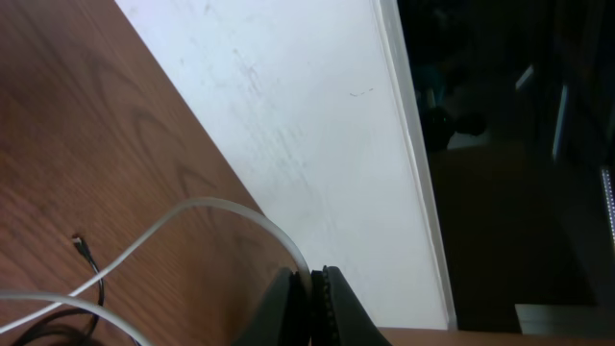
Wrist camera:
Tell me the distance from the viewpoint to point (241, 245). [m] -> About 0.651 m from the camera.
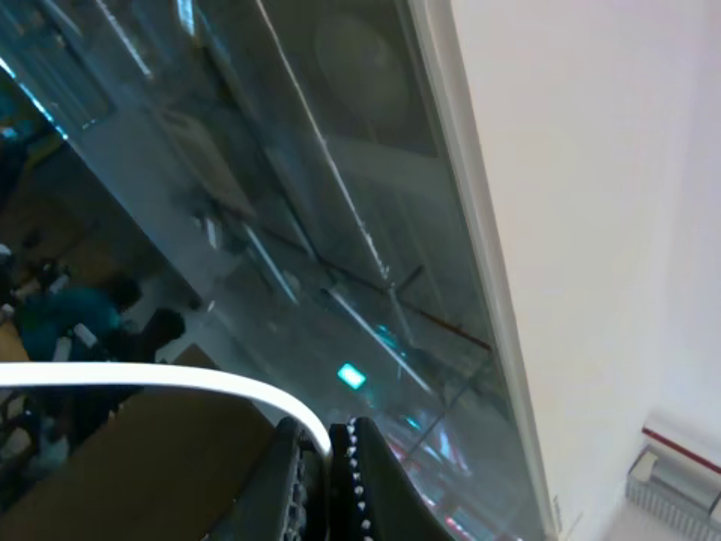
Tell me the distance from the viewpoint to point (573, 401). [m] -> About 1.648 m from the camera.
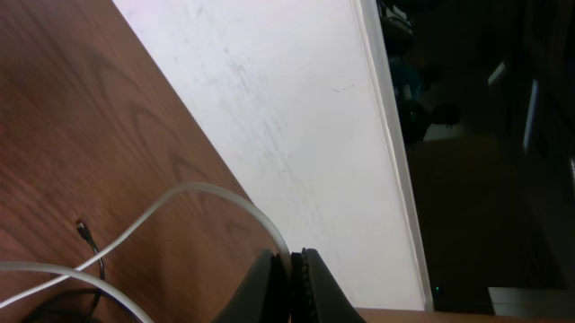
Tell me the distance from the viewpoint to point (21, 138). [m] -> About 0.327 m from the camera.
